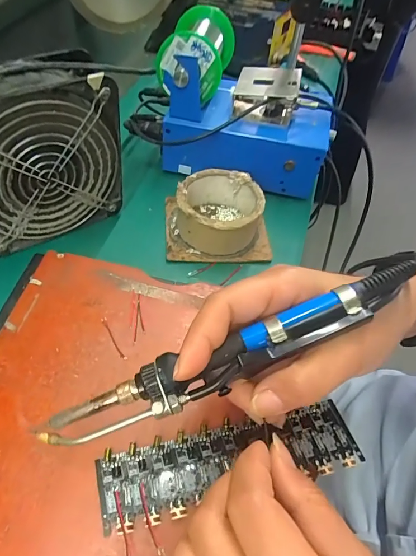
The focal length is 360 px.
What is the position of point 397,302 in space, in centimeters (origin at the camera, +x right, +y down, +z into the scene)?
(9.5, 1.4, 19.7)

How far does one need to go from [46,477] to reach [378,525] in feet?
0.800

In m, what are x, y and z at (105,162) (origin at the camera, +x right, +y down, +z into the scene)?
(-0.100, -0.109, 0.341)

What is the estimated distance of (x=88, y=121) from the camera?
0.299 meters

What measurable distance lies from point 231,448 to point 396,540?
11.4 cm

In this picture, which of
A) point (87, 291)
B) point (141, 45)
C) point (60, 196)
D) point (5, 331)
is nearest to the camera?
point (5, 331)

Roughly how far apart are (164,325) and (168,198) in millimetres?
192

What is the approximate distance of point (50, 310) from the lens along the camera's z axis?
0.276 metres

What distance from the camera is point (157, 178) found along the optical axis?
0.452 m

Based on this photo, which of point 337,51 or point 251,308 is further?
point 337,51

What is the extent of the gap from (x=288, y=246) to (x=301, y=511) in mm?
329

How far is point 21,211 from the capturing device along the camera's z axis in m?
0.319

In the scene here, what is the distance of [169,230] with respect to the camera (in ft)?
1.288

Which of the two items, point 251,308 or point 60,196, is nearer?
point 251,308

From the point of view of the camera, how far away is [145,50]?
2.168ft

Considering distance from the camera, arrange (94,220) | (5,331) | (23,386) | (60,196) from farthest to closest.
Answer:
1. (94,220)
2. (60,196)
3. (5,331)
4. (23,386)

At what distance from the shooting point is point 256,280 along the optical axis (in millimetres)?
189

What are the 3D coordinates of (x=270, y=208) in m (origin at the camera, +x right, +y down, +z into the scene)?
(0.071, -0.081, 0.450)

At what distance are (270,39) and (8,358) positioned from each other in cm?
55.8

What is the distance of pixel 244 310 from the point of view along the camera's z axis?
0.184 m

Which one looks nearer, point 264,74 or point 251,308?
point 251,308

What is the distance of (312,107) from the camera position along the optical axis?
0.421m

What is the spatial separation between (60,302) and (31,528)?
15.8cm
